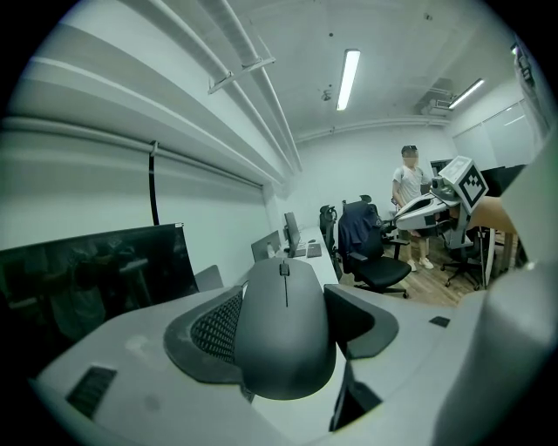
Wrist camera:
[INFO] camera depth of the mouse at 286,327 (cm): 6
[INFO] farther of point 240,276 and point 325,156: point 325,156
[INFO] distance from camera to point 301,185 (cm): 306
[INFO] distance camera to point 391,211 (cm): 252
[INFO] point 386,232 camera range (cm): 225
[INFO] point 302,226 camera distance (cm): 307
